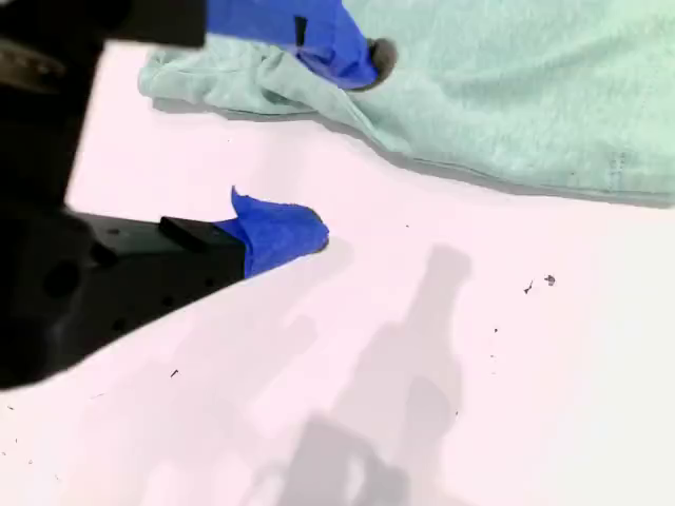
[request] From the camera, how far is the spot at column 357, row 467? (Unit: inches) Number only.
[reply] 5.9
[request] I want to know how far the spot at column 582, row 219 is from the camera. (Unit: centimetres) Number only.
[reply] 13.7
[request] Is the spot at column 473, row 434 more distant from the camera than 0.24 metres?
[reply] No
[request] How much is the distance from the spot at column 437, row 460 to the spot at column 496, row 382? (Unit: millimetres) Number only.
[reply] 33
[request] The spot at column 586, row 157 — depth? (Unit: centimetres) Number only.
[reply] 13.3
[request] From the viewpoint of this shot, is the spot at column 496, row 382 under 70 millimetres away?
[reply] No
